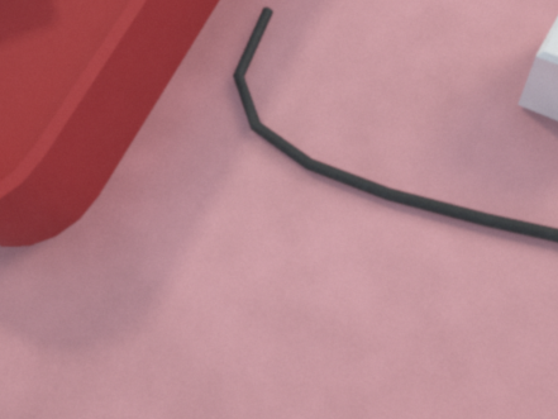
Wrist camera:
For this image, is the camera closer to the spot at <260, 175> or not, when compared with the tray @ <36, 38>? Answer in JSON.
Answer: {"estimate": true}
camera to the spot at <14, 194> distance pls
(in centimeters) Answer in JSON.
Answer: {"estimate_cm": 19.1}
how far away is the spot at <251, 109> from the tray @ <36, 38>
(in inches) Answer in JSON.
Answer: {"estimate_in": 4.1}
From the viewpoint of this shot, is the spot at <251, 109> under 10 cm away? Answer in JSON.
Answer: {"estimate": false}
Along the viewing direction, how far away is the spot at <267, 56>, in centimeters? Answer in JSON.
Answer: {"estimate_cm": 23.1}
